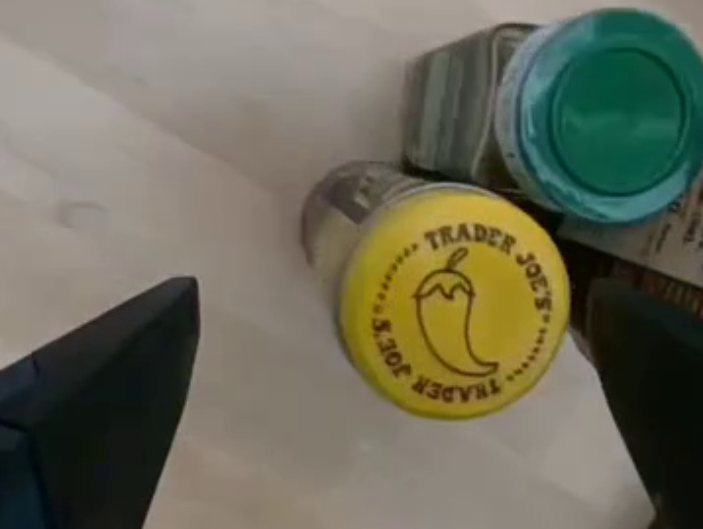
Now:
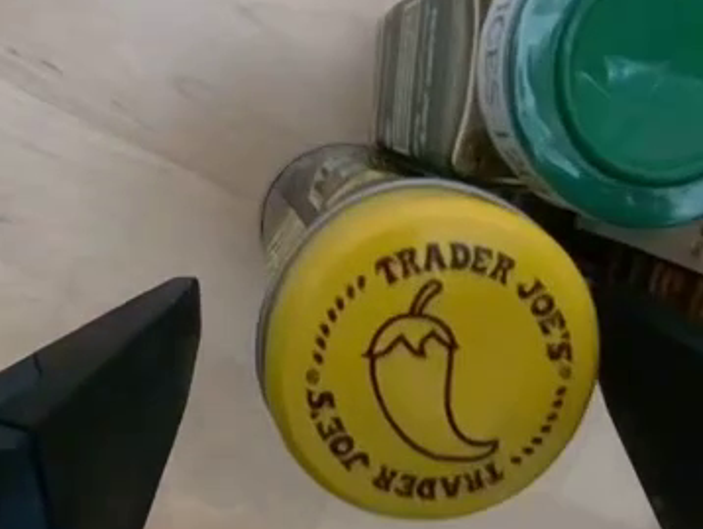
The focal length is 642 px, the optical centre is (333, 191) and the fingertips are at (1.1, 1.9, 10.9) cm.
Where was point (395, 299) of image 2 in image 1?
[436, 259]
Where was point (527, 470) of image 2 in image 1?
[517, 386]
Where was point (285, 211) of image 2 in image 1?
[329, 210]
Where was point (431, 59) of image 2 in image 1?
[456, 100]
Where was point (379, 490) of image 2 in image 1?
[416, 393]
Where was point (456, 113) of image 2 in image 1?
[476, 138]
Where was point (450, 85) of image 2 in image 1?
[472, 119]
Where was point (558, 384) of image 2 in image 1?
[541, 326]
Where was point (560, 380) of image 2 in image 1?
[542, 323]
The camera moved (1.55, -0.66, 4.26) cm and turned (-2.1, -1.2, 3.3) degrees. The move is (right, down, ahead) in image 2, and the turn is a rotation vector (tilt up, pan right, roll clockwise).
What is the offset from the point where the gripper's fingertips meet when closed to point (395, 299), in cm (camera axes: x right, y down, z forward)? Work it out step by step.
Same point in image 1: (436, 259)
Lens distortion: small
With the camera's turn undone = (436, 259) rotated by (2.1, 1.2, -3.3) degrees = (453, 229)
Parallax in y = 229 - 299 = -70 px
Pixels from centre = 229 - 191 = 38 px
Depth = (focal length * move down - pixels from centre * move ahead) / parallax = (642 * (-0.66) - 38 * 4.26) / (-70) = (-423.72 - 161.88) / (-70) = -585.6 / (-70) = 8.4 cm
Right of the camera = (x - centre x) * depth / focal length = (395 - 333) * 8.4 / 642 = 0.8 cm
Down from the camera = (y - centre y) * depth / focal length = (299 - 191) * 8.4 / 642 = 1.4 cm
Offset = (right, down, depth) - fingertips = (0.8, 1.4, 8.4) - (1.1, 1.9, 10.9) = (-0.3, -0.5, -2.5) cm
If I closed now, would that point be between the fingertips? maybe
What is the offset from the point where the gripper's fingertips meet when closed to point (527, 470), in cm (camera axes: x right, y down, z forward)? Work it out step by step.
Same point in image 1: (517, 386)
Lens distortion: small
With the camera's turn undone = (517, 386) rotated by (2.1, 1.2, -3.3) degrees = (540, 351)
Parallax in y = 351 - 470 = -119 px
Pixels from centre = 351 - 191 = 160 px
Depth = (focal length * move down - pixels from centre * move ahead) / parallax = (642 * (-0.66) - 160 * 4.26) / (-119) = (-423.72 - 681.6) / (-119) = -1105.32 / (-119) = 9.3 cm
Right of the camera = (x - centre x) * depth / focal length = (527 - 333) * 9.3 / 642 = 2.8 cm
Down from the camera = (y - centre y) * depth / focal length = (470 - 191) * 9.3 / 642 = 4.0 cm
Offset = (right, down, depth) - fingertips = (2.8, 4.0, 9.3) - (1.1, 1.9, 10.9) = (1.7, 2.1, -1.6) cm
If I closed now, would that point be between the fingertips? maybe
